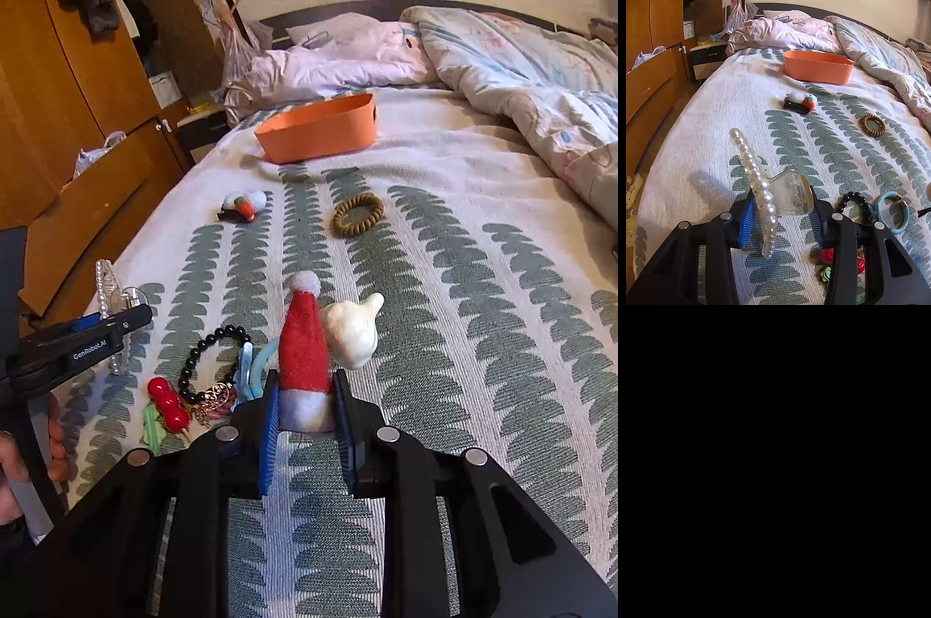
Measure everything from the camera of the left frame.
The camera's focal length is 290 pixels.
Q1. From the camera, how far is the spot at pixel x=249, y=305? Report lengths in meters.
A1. I'd estimate 0.260 m.

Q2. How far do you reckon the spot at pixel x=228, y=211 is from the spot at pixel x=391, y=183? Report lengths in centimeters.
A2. approx 20.3 cm

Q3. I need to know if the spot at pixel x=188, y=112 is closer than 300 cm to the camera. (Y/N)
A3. Y.

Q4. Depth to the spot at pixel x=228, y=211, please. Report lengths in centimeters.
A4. The depth is 34.8 cm.

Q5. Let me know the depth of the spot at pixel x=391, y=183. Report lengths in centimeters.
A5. Roughly 31.0 cm from the viewpoint.

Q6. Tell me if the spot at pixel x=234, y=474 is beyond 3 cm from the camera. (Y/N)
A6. Y.

